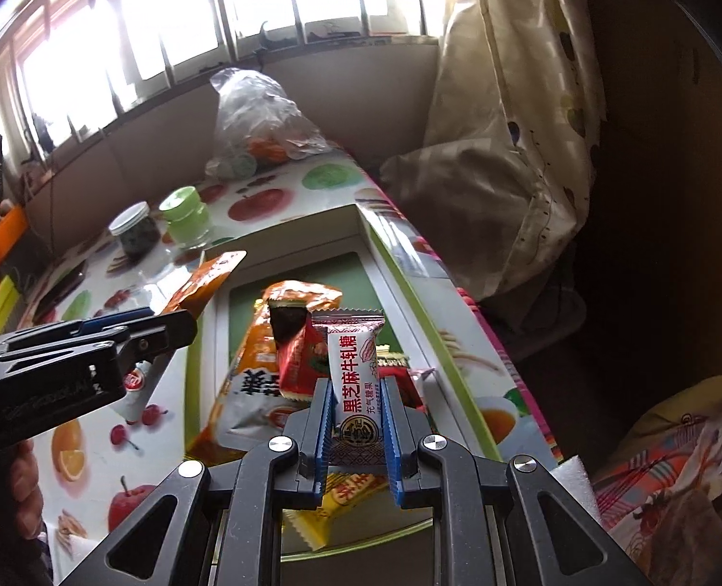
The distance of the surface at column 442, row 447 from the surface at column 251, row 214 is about 14.1 inches.
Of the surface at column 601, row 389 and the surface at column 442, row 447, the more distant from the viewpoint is the surface at column 601, row 389.
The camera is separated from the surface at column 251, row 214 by 14.0 inches.
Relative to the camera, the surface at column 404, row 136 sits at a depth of 24.1 inches.
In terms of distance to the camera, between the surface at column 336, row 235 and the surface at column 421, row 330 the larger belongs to the surface at column 336, row 235.
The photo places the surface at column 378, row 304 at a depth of 8.5 inches.
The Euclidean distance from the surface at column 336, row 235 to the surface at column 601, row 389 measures 31.8 inches.
